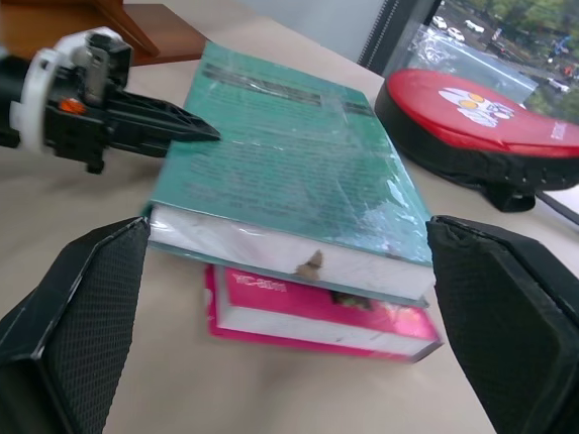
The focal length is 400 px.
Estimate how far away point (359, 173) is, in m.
0.29
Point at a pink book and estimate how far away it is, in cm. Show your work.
Position in the image: (322, 316)
Endpoints: (208, 300), (438, 333)
Apparent size = √((438 - 208)² + (333 - 300)²) = 232 px
Physical size ≈ 14.1 cm
Distance from the camera = focal length × physical size / apparent size = 400 × 14.1 / 232 = 24.3 cm
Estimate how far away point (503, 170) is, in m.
0.44
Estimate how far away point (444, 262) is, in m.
0.09
